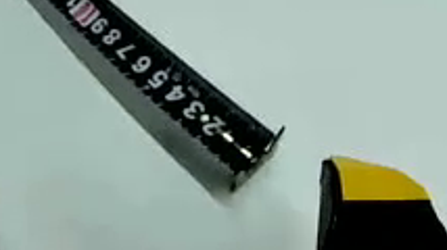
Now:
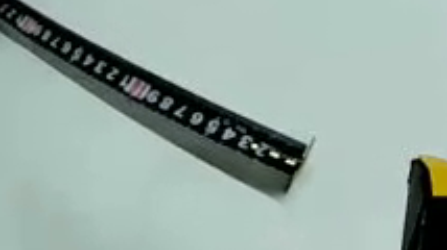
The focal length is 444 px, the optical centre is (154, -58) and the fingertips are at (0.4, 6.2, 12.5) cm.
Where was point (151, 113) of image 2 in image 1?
[89, 47]
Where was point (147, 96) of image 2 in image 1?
[92, 24]
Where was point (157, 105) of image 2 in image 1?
[100, 37]
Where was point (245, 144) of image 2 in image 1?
[193, 113]
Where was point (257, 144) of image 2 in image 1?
[209, 117]
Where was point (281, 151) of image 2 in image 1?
[238, 135]
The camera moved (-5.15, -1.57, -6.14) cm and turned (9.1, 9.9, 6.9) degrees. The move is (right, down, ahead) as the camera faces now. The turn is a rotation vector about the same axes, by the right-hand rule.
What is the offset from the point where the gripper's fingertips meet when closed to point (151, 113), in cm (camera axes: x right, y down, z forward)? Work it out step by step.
In image 1: (89, 47)
Lens distortion: noticeable, but triangulation still works here
With the camera's turn undone = (89, 47) rotated by (-9.1, -9.9, -6.9) degrees = (21, 144)
Shift in x = 21 - 151 = -130 px
Pixels from centre = 21 - 154 = -133 px
Depth = (focal length · move right - pixels from centre · move ahead) / shift = (444 · (-5.15) - (-133) · (-6.14)) / (-130) = (-2286.6 - 816.62) / (-130) = -3103.22 / (-130) = 23.9 cm
Right of the camera ≈ -0.2 cm
Down from the camera ≈ 9.8 cm
Offset = (right, down, depth) - fingertips = (-0.2, 9.8, 23.9) - (0.4, 6.2, 12.5) = (-0.6, 3.6, 11.4) cm
Would closing now pinch that exact spot? no
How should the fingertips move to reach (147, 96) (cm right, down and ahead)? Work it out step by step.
In image 1: (92, 24)
Lens distortion: small
With the camera's turn undone = (92, 24) rotated by (-9.1, -9.9, -6.9) degrees = (22, 117)
Shift in x = 22 - 147 = -125 px
Pixels from centre = 22 - 154 = -132 px
Depth = (focal length · move right - pixels from centre · move ahead) / shift = (444 · (-5.15) - (-132) · (-6.14)) / (-125) = (-2286.6 - 810.48) / (-125) = -3097.08 / (-125) = 24.8 cm
Right of the camera ≈ -0.4 cm
Down from the camera ≈ 9.1 cm
Offset = (right, down, depth) - fingertips = (-0.4, 9.1, 24.8) - (0.4, 6.2, 12.5) = (-0.8, 2.9, 12.3) cm
Would closing now pinch that exact spot? no
